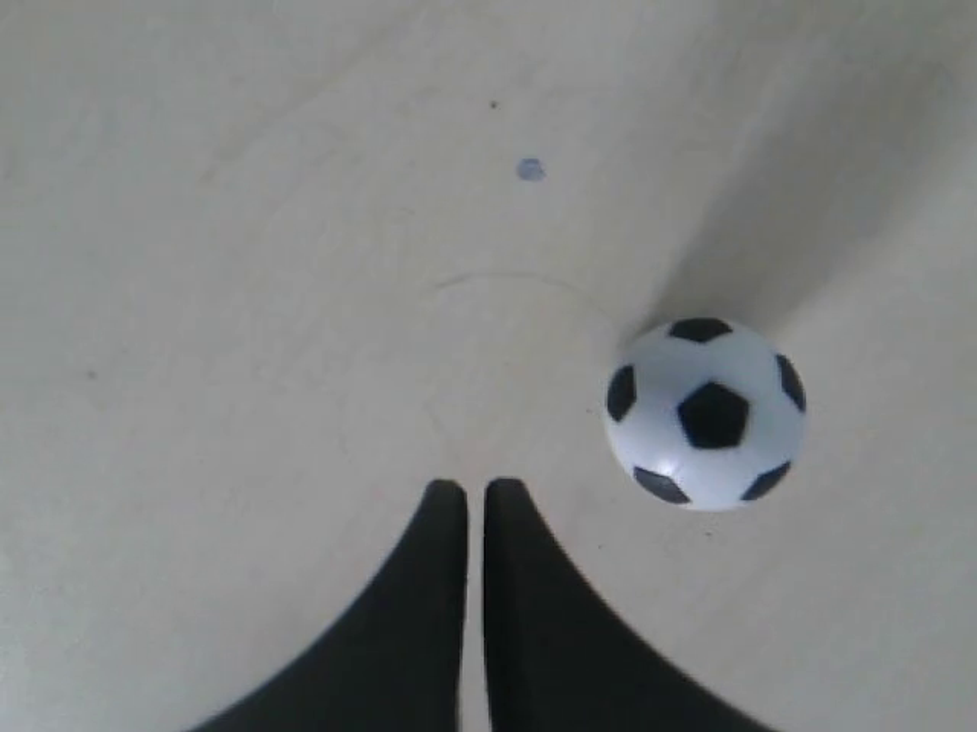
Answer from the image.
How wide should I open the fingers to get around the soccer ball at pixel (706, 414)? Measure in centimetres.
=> 3.2 centimetres
